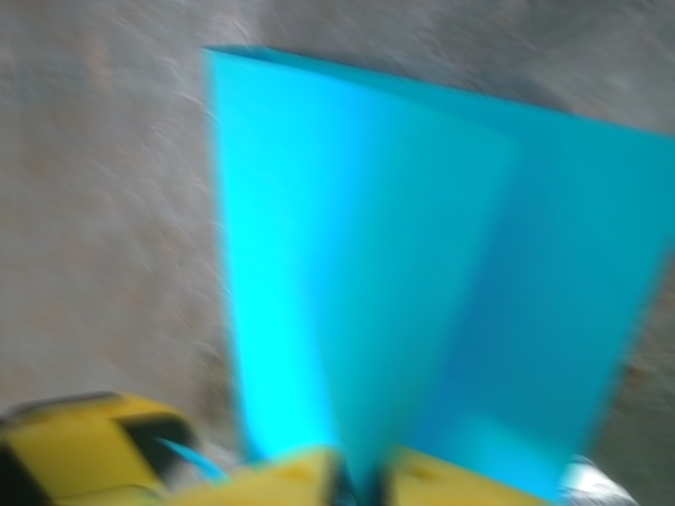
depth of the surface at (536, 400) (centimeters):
8.9
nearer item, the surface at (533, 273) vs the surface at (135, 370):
surface at (533, 273)
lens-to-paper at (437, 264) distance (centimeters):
9.4
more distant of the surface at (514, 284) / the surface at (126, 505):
surface at (126, 505)
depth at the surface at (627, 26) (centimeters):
6.9
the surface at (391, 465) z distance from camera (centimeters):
7.9
